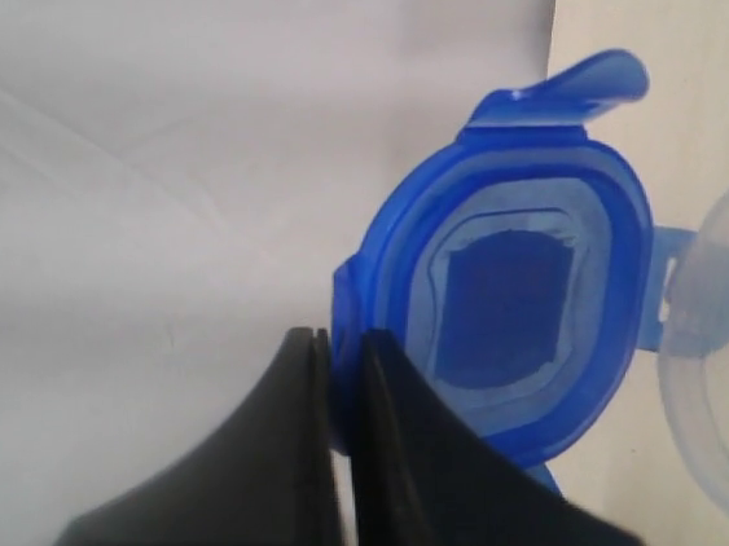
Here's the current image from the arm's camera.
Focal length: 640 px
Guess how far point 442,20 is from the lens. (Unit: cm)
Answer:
43.7
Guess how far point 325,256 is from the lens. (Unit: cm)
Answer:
43.2
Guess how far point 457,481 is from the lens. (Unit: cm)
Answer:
6.8
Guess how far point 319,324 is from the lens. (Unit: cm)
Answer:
43.5
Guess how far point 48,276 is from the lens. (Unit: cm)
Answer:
37.5
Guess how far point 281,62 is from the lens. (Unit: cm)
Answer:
40.4
